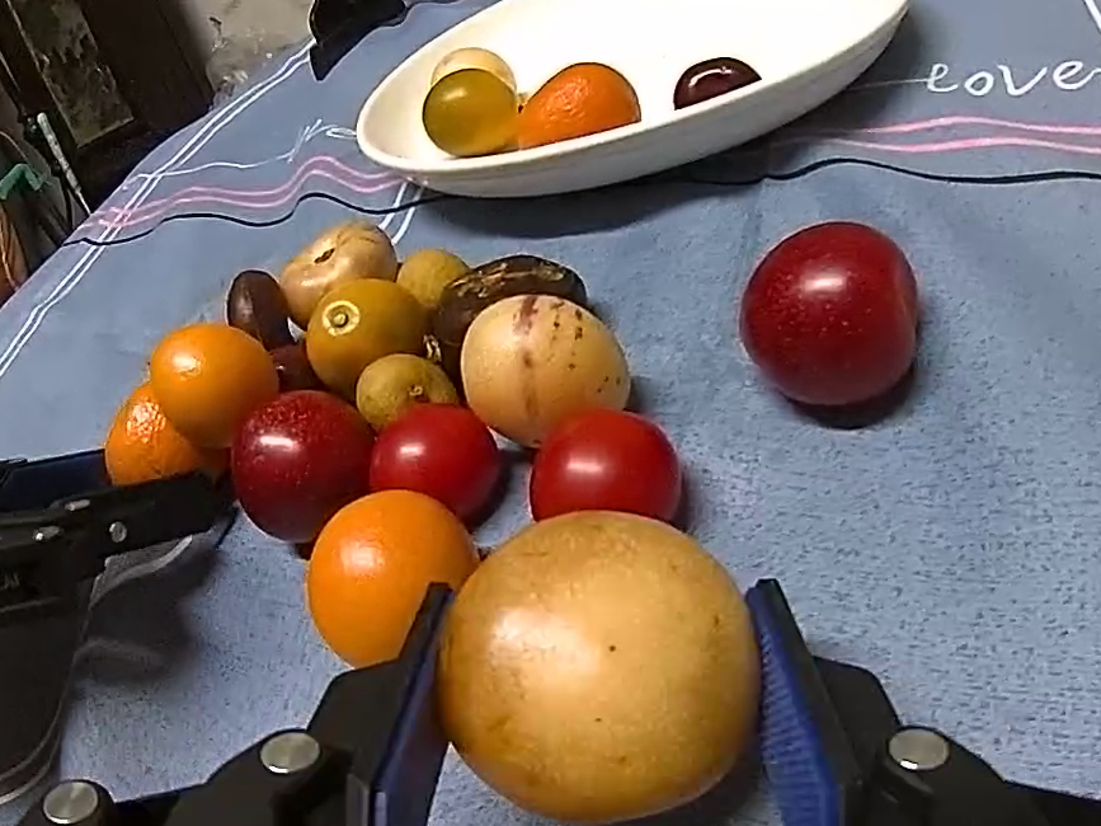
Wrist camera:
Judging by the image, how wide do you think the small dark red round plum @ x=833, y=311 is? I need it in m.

Roughly 0.039 m.

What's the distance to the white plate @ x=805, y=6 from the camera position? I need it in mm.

Depth: 326 mm.

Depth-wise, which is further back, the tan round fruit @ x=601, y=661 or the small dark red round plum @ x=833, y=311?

The more distant is the small dark red round plum.

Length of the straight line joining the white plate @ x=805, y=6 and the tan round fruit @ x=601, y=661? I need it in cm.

About 33.2 cm.

